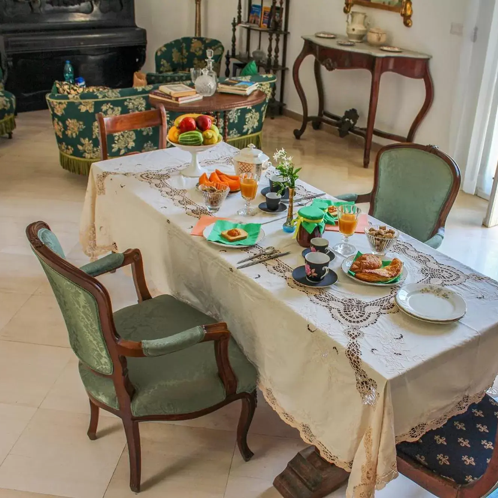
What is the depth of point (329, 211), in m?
2.505
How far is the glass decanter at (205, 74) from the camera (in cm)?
441.8
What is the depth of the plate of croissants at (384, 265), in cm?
203.5
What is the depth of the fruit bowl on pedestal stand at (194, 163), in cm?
280.1
